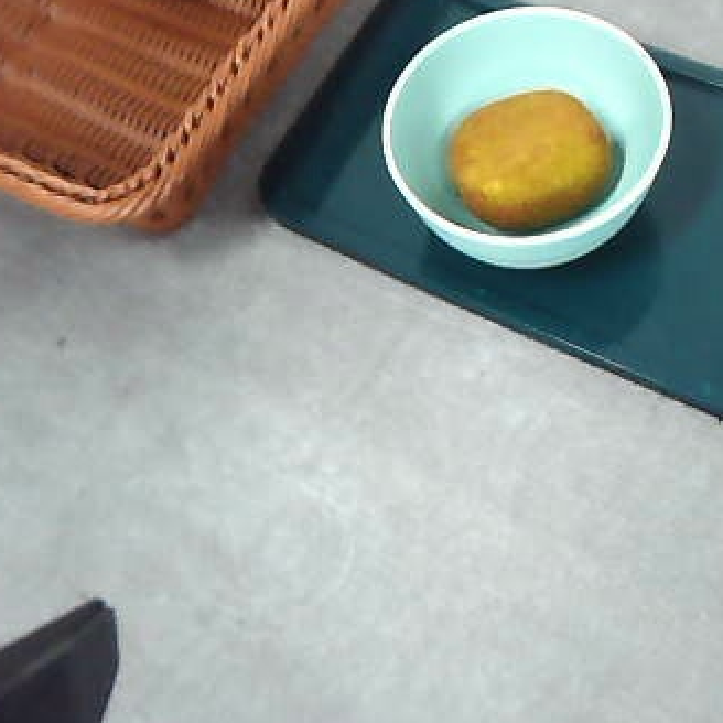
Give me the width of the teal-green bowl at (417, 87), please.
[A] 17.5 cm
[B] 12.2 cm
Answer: [B] 12.2 cm
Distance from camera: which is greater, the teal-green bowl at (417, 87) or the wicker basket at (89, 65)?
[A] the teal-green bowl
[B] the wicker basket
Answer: [B] the wicker basket
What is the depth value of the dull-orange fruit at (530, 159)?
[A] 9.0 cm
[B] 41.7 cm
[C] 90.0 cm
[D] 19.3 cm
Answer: [B] 41.7 cm
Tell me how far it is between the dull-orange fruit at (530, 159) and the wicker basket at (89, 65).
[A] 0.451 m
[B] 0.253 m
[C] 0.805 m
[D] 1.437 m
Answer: [B] 0.253 m
